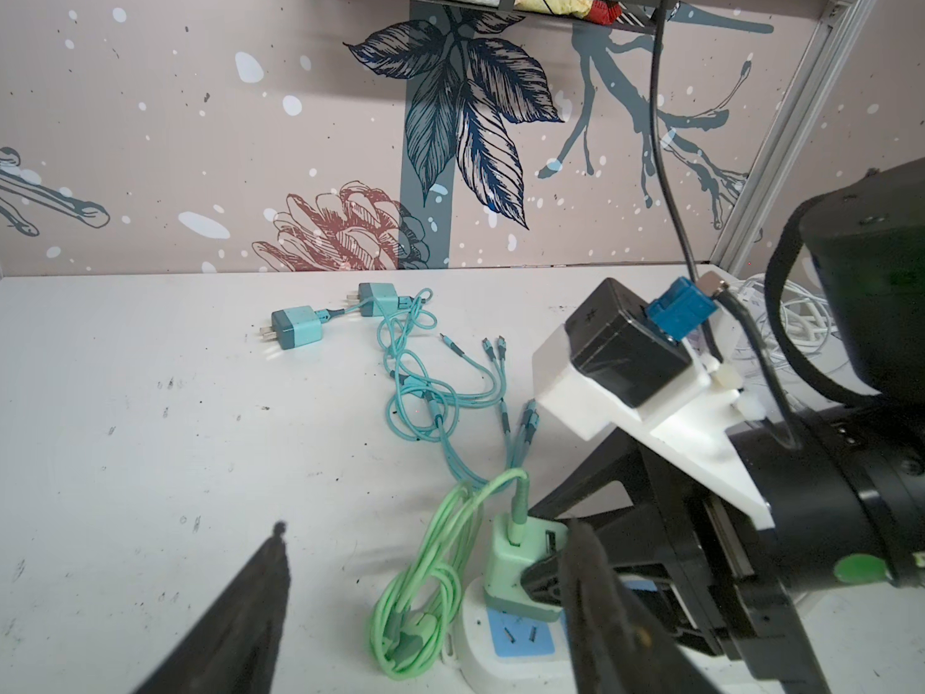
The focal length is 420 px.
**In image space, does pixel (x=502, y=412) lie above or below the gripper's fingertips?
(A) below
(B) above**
B

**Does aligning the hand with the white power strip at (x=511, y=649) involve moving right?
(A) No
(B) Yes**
B

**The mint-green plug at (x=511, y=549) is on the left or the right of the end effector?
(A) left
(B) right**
B

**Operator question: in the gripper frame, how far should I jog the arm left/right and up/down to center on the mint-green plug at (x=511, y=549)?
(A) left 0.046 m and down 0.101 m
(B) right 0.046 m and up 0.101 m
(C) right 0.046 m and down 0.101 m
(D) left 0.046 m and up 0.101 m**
C

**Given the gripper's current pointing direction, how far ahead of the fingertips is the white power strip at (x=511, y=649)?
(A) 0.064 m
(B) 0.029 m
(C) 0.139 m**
A

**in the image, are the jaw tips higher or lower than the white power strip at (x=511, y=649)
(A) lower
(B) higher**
B

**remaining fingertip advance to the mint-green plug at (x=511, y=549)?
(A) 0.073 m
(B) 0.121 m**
A

